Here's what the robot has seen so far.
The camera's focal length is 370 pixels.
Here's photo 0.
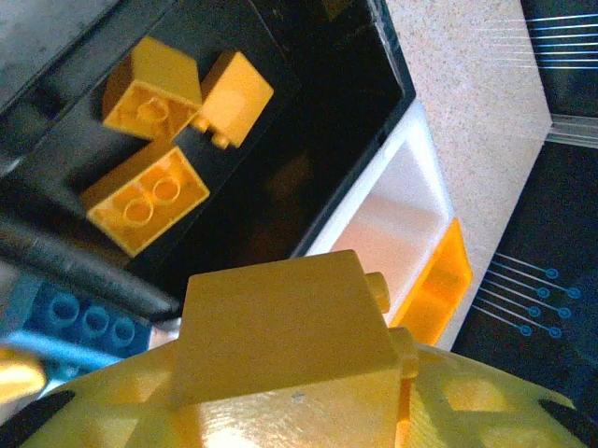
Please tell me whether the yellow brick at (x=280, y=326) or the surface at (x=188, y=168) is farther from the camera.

The surface at (x=188, y=168).

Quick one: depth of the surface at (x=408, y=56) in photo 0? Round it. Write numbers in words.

Thirty-one centimetres.

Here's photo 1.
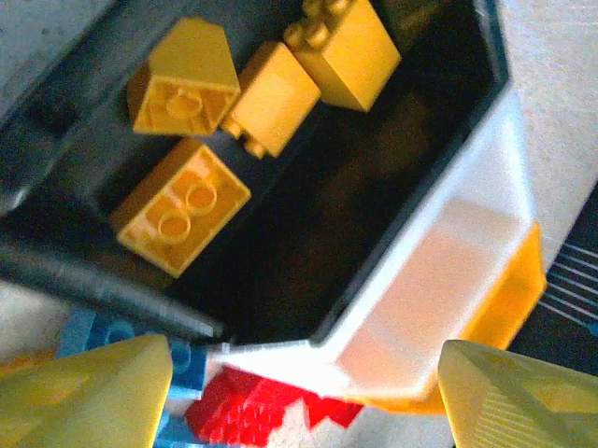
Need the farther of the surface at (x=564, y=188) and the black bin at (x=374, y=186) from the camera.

The surface at (x=564, y=188).

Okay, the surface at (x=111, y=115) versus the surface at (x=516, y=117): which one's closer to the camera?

The surface at (x=111, y=115).

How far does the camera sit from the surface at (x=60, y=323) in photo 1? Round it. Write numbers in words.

Sixteen centimetres.

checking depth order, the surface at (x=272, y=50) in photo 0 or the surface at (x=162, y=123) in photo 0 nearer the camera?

The surface at (x=162, y=123) in photo 0.

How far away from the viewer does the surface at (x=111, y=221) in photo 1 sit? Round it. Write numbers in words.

Fifteen centimetres.

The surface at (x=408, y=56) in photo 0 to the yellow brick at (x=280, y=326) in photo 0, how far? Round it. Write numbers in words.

Thirty centimetres.

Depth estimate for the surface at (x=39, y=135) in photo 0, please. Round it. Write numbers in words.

Nine centimetres.

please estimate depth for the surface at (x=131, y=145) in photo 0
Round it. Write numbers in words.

Eighteen centimetres.

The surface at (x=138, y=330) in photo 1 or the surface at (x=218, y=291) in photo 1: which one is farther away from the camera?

The surface at (x=218, y=291) in photo 1.

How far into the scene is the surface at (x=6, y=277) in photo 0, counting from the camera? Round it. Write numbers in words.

Sixteen centimetres.

